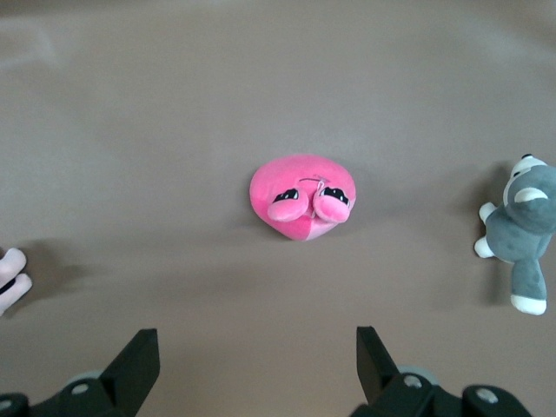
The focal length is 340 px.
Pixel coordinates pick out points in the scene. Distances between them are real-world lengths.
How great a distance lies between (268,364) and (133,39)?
699 mm

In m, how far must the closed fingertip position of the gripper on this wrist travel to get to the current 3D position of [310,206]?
0.347

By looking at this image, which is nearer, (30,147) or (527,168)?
(527,168)

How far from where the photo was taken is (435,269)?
0.686m

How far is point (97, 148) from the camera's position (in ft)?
2.139

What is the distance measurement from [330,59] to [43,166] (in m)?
0.598

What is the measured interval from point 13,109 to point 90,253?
31.1cm

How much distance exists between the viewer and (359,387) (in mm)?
704

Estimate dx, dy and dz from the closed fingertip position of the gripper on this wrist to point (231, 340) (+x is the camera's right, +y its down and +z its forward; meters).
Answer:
(-0.089, 0.210, 0.526)

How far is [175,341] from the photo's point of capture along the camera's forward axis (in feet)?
2.254

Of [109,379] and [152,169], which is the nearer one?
[109,379]

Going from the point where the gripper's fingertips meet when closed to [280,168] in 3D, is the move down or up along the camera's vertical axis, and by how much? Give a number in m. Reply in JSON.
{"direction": "up", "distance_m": 0.128}

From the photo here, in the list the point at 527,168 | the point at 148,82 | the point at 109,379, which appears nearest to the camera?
the point at 109,379

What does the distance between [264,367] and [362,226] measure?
1.165 ft

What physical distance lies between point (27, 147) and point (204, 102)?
35.6 cm

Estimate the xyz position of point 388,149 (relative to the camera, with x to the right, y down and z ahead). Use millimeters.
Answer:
(215, -119, 664)

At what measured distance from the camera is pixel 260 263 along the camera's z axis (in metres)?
0.678

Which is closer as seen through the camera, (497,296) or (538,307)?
(538,307)

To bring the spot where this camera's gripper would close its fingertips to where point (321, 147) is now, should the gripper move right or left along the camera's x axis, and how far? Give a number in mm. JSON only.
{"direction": "right", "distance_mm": 93}

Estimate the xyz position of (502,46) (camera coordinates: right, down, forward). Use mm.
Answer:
(433, -318, 649)

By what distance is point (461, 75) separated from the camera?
25.71 inches

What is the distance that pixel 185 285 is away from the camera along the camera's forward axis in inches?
26.69

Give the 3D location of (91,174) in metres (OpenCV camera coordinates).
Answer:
(-0.370, -0.070, 0.656)

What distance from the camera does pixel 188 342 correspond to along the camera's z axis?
0.688 meters

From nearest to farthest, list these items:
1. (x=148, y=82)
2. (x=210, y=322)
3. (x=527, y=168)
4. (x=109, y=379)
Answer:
(x=109, y=379) < (x=527, y=168) < (x=148, y=82) < (x=210, y=322)

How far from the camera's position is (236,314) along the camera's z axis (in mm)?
685

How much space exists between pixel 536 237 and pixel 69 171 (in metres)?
0.869
